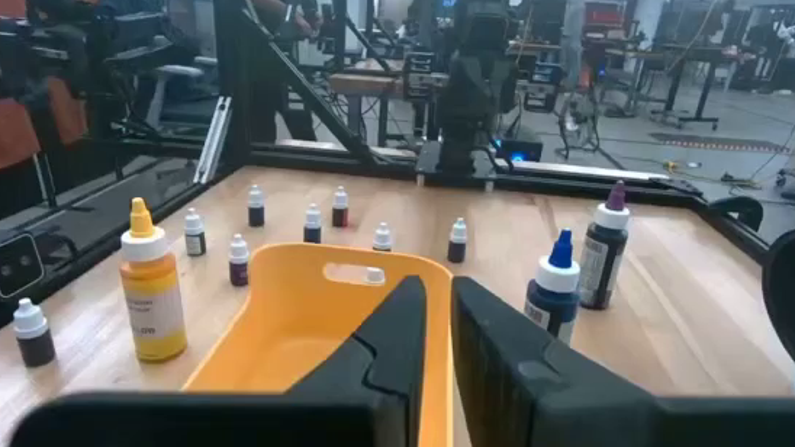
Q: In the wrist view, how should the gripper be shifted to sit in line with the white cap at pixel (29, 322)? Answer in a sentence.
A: It needs 25.8 centimetres to the left and 11.8 centimetres down.
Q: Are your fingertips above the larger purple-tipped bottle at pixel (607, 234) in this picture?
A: No.
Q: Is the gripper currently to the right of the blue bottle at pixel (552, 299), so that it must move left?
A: No
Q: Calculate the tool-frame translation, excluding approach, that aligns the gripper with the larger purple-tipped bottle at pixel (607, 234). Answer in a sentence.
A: The sideways and vertical offset from the gripper's axis to the larger purple-tipped bottle at pixel (607, 234) is 17.5 centimetres to the right and 9.7 centimetres down.
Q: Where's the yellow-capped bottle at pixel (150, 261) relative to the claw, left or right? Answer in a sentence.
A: For the yellow-capped bottle at pixel (150, 261), it's left.
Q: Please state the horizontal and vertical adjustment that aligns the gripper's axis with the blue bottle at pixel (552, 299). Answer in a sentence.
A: The sideways and vertical offset from the gripper's axis to the blue bottle at pixel (552, 299) is 9.2 centimetres to the right and 9.9 centimetres down.
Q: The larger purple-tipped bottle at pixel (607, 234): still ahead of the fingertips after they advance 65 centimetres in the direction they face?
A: No
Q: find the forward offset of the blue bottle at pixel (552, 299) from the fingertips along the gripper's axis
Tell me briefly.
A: Roughly 17.6 centimetres ahead of the tips.
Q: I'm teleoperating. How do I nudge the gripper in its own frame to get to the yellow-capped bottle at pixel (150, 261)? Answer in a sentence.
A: The fingertips will meet the yellow-capped bottle at pixel (150, 261) after a gripper-frame move of 17.2 centimetres to the left, 7.6 centimetres down and 18.6 centimetres forward.
